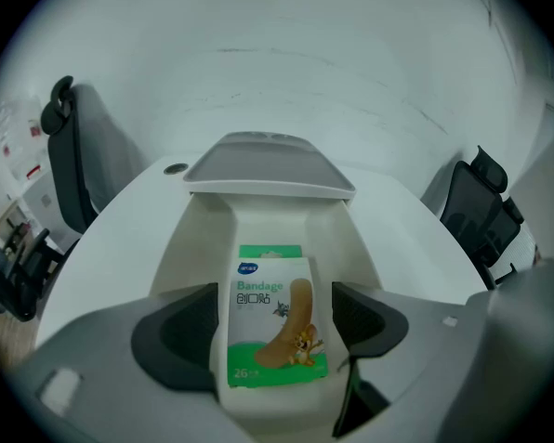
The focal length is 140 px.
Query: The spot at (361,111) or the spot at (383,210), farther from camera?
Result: spot at (361,111)
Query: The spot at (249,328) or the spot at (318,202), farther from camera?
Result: spot at (318,202)
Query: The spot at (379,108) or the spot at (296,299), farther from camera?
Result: spot at (379,108)
